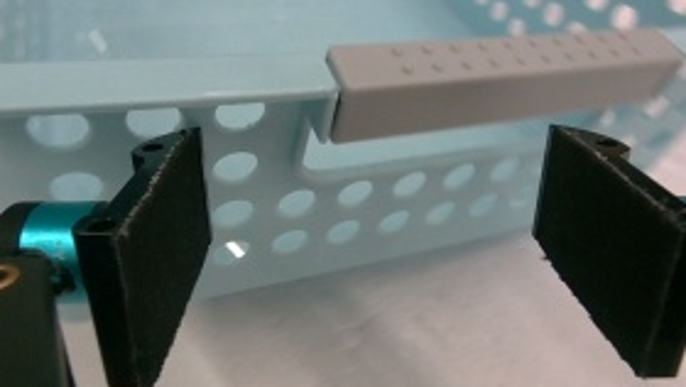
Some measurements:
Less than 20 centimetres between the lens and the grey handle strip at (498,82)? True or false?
true

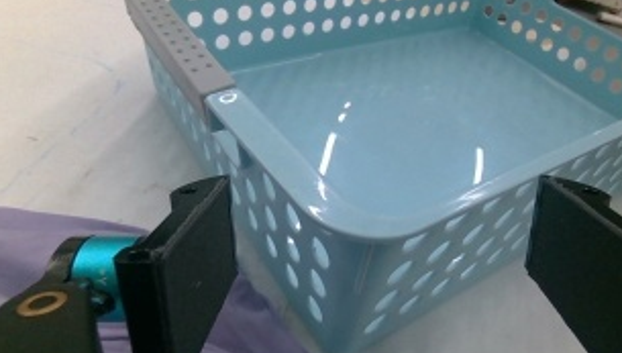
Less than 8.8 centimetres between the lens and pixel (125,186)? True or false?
false

